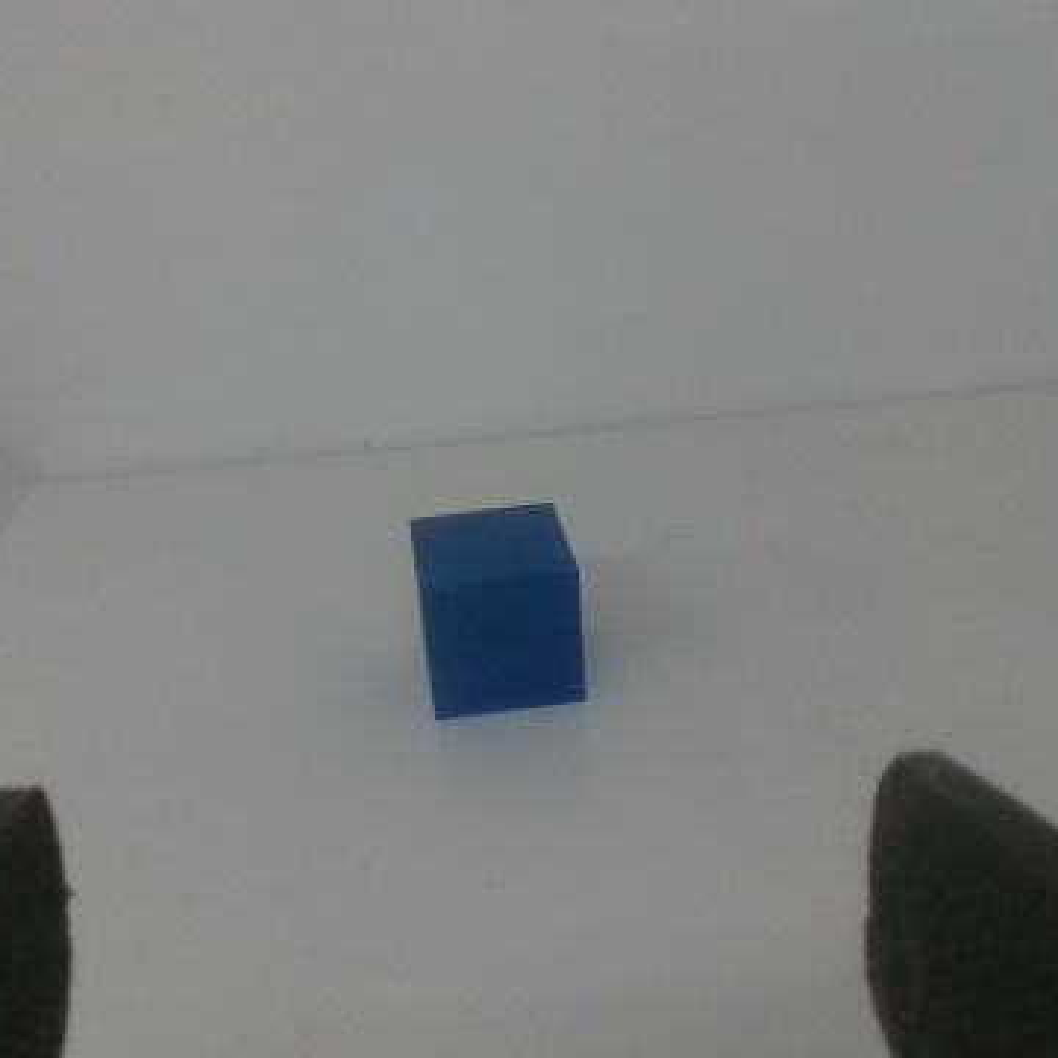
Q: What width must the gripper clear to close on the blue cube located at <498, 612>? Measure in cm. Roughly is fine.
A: 5 cm
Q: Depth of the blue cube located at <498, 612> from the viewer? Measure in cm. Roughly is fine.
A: 42 cm
